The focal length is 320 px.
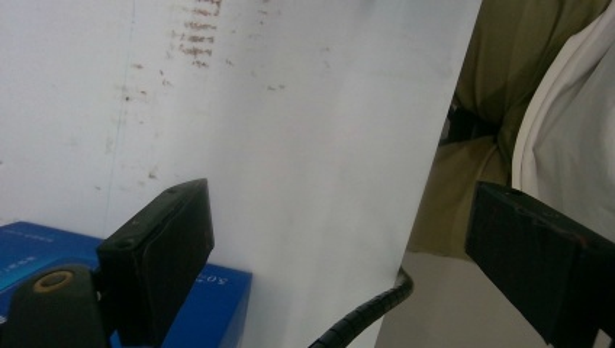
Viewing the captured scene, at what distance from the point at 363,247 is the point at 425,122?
13.2cm

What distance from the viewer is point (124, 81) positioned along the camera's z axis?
29.5 cm

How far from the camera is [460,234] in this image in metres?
0.395

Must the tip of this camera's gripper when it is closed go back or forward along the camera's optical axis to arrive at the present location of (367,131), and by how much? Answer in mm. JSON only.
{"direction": "forward", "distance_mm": 179}

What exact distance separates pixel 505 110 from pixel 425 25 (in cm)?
20.7

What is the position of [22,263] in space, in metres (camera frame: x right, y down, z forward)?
(-0.229, 0.071, 0.251)

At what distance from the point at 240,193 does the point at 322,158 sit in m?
0.087

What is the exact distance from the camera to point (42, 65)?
297 mm

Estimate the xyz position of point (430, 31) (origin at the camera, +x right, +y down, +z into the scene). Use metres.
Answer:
(0.108, -0.127, 0.278)

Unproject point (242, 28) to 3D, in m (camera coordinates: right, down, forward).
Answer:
(-0.059, -0.132, 0.284)

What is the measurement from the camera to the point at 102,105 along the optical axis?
0.982ft

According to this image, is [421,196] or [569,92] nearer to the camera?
[421,196]

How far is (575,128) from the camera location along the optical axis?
324 mm

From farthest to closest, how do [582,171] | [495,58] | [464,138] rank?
[464,138] → [495,58] → [582,171]

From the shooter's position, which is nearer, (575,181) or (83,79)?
(83,79)

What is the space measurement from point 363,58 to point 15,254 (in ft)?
1.119

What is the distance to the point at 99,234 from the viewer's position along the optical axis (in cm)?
31.9

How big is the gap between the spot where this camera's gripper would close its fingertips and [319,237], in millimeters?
203

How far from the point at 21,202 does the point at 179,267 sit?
35.4 centimetres

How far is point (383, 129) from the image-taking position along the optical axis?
29.1cm

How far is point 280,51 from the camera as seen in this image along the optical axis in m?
0.285

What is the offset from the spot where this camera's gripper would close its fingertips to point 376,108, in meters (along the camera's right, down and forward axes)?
(0.053, -0.069, 0.175)

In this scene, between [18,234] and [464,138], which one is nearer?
[18,234]

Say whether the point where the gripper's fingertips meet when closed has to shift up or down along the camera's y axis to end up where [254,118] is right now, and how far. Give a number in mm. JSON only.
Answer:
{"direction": "up", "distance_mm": 60}

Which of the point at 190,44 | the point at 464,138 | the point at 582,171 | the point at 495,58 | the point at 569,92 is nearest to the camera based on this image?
the point at 190,44

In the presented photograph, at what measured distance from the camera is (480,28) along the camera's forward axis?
1.236 ft

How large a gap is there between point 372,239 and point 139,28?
11.61 inches
